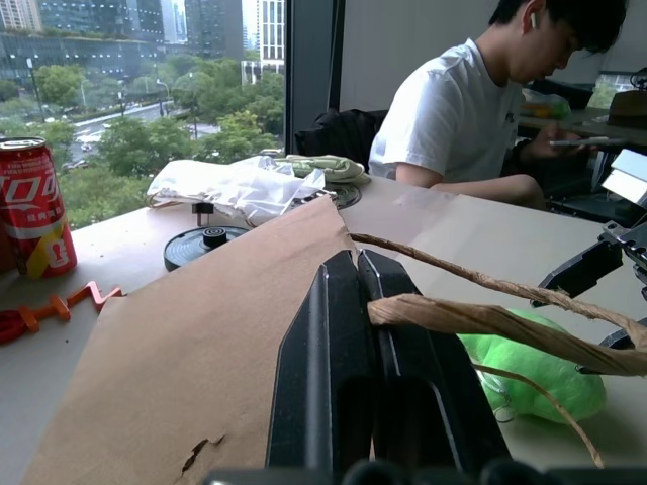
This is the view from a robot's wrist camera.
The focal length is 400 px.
<question>Can you estimate how far the twine handle at column 475, row 321 is from point column 377, row 131 (cm)? Roughly is fine. Digits only.</question>
<answer>92</answer>
<question>Which is nearer to us in this shot, the person at column 475, row 101 or the twine handle at column 475, row 321?</question>
<answer>twine handle</answer>
<question>Point column 545, row 17 is how far from the camera (cm)? Roughly is fine. Digits only.</question>
<answer>81</answer>
<question>Range to point column 405, row 328 (cm)? Roughly is fine. Digits only.</question>
<answer>6</answer>
<question>What depth would a depth sensor at the camera report for point column 298, row 193 (cm)? Roughly is fine. Digits only.</question>
<answer>56</answer>
<question>How far back from the lens is point column 435, row 62 (cm)? Roughly is fine. Digits only.</question>
<answer>89</answer>
